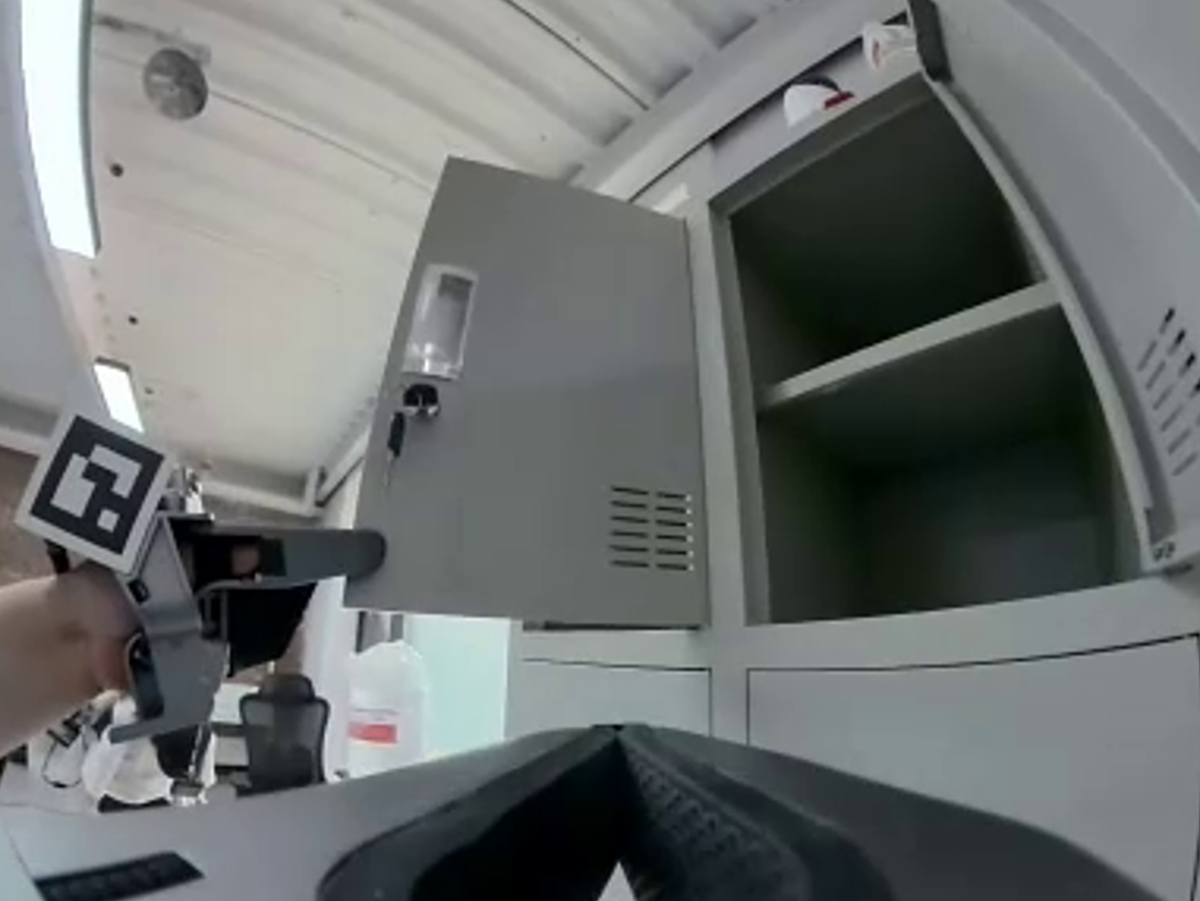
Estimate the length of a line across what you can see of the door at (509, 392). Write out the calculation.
Real size ~ 24.7 cm
Edge pixels: (382, 381), (699, 410)
Apparent size = sqrt((699 - 382)**2 + (410 - 381)**2) = 318 px
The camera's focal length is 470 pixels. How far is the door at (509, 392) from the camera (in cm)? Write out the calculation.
Depth = focal length * real size / apparent size = 470 * 24.7 / 318 = 36.5 cm
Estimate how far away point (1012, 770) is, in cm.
17.8
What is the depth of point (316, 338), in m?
2.290
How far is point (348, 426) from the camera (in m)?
3.291
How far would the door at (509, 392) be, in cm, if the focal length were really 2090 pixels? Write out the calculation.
Depth = focal length * real size / apparent size = 2090 * 24.7 / 318 = 162.3 cm
